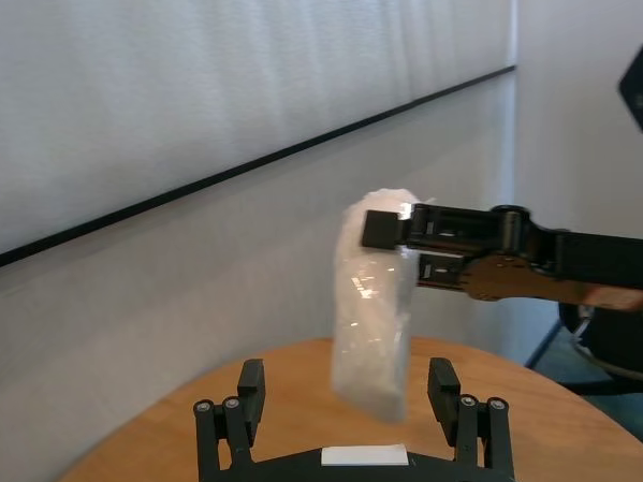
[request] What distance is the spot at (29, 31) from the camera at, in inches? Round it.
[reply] 15 in
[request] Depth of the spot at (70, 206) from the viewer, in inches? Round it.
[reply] 17 in
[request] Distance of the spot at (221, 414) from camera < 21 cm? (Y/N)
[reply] Y
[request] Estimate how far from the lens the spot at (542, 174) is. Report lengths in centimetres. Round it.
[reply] 110 cm
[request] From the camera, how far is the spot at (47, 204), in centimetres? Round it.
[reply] 41 cm
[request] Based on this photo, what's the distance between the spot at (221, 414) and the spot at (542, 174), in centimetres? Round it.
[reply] 115 cm
